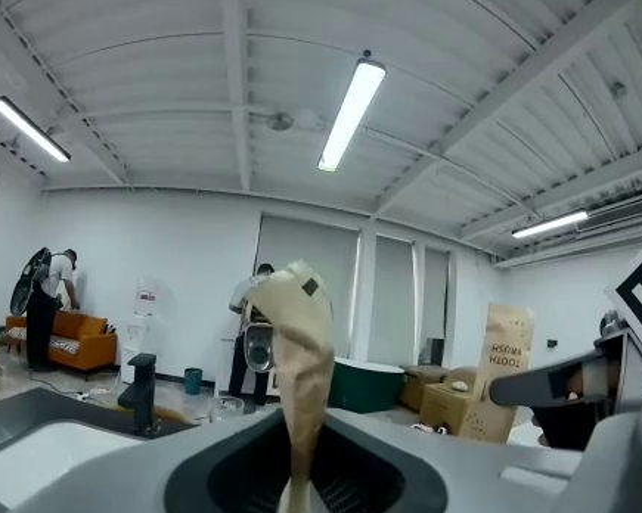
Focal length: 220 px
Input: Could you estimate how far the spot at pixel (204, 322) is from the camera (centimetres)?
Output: 262.0
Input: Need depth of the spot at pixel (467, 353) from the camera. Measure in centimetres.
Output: 351.7
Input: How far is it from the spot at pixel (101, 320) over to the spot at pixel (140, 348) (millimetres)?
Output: 825
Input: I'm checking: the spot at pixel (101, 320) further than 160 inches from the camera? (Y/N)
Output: N
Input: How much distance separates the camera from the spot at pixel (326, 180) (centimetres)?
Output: 311.8
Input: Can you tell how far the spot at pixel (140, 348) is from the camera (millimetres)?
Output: 1978
